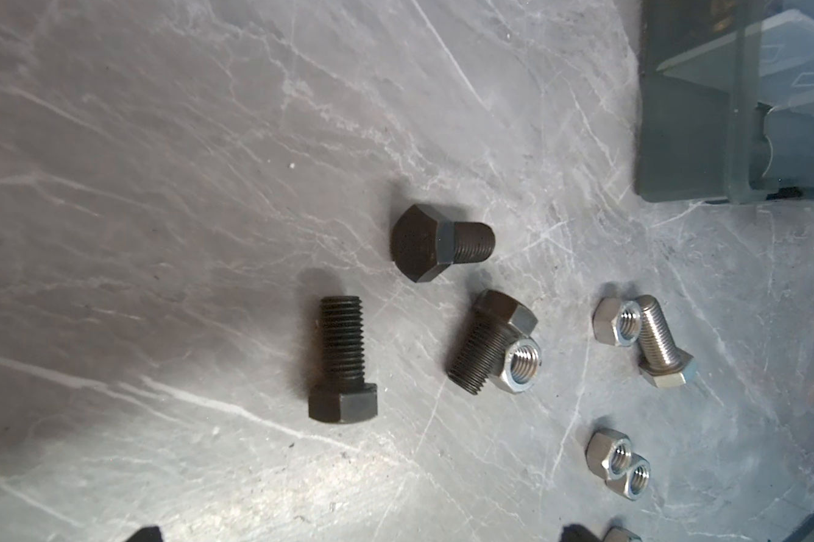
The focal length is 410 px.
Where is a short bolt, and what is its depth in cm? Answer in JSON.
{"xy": [432, 241], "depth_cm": 14.3}
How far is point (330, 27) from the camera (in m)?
0.14
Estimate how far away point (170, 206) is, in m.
0.12
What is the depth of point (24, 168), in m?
0.11
